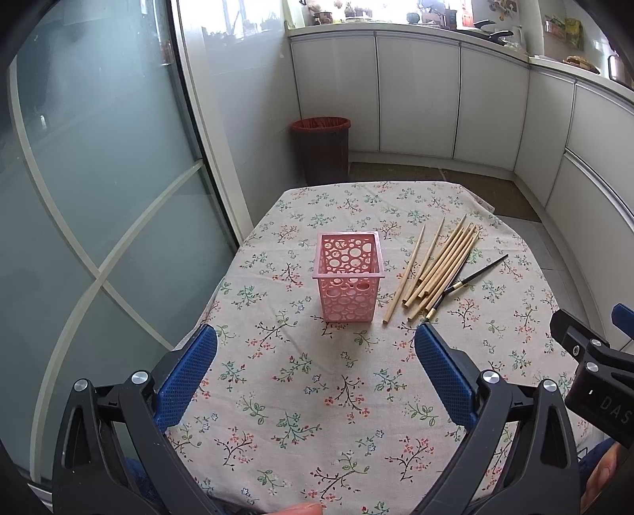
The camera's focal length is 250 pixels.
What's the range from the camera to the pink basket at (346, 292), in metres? Approximately 0.282 m.
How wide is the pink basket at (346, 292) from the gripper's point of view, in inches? Somewhere near 3.0 in.
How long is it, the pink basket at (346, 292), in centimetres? My estimate is 11.9 cm.
